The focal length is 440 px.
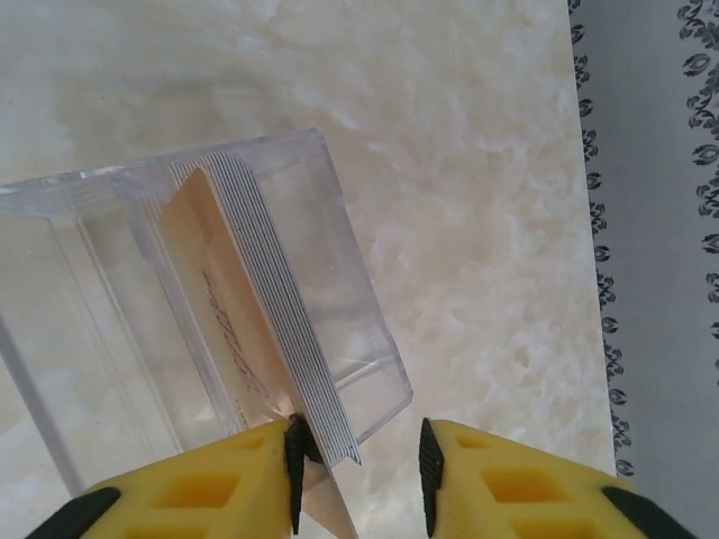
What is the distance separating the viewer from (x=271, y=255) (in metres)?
0.102

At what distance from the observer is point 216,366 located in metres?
0.166

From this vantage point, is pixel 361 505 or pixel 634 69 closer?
pixel 361 505

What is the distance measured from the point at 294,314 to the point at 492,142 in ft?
0.641

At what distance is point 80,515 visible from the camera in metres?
0.057

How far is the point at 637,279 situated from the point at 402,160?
22.8 centimetres

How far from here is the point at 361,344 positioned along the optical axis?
0.205 meters

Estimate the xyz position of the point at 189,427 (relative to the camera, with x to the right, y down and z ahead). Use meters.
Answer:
(-0.065, 0.058, 0.166)

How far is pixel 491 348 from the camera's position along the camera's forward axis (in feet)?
0.805

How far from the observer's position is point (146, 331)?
0.160 m

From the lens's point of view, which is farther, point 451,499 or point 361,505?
point 361,505

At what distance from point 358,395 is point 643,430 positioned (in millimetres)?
269

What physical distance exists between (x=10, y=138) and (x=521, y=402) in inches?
10.43

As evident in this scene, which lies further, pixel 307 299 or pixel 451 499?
pixel 307 299

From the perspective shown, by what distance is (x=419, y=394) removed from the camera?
0.220 m

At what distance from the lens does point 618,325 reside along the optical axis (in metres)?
0.350

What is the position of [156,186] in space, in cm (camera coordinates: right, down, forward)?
(-7.6, -3.3, 16.4)

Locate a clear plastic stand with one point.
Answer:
[90, 281]
